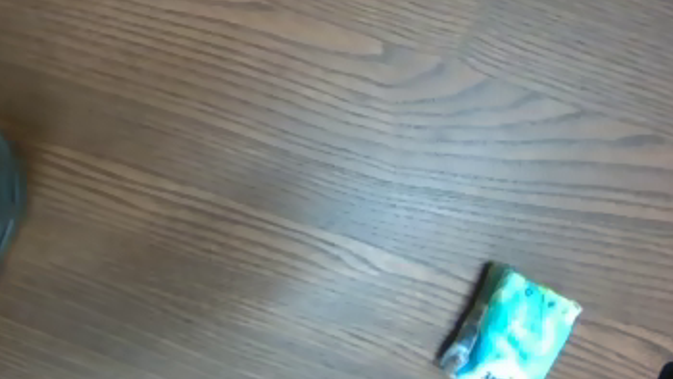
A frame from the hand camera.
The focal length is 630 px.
Operator: the depth at the point at (383, 112)? A rough figure will do.
Robot: Approx. 15 inches
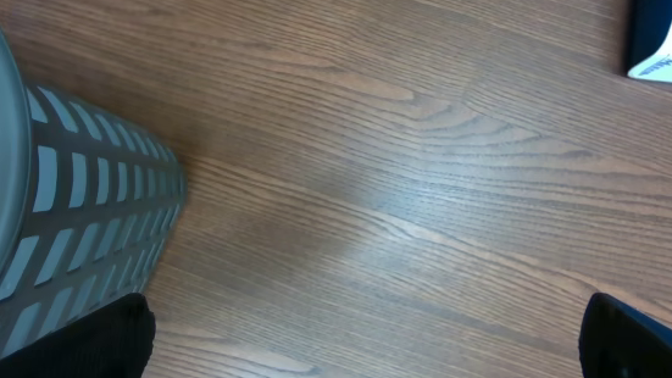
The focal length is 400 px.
Operator: the depth at the point at (179, 6)? A rough figure will do.
Robot: Approx. 15 inches
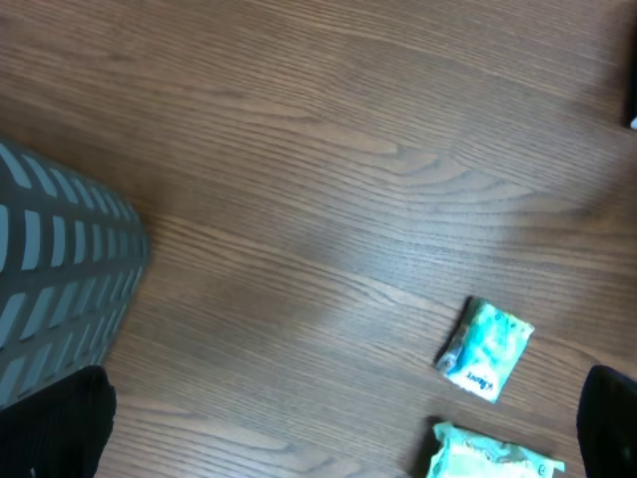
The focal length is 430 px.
Operator: the depth at the point at (329, 150)? A rough figure will do.
Robot: Approx. 15 inches
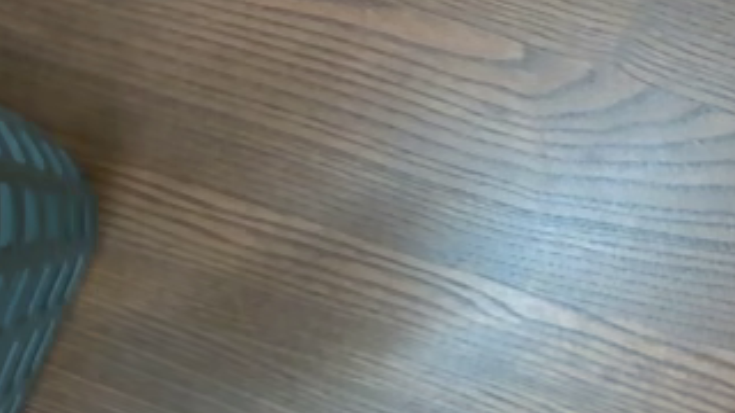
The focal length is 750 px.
Operator: the depth at the point at (217, 42)? A rough figure will do.
Robot: Approx. 15 inches
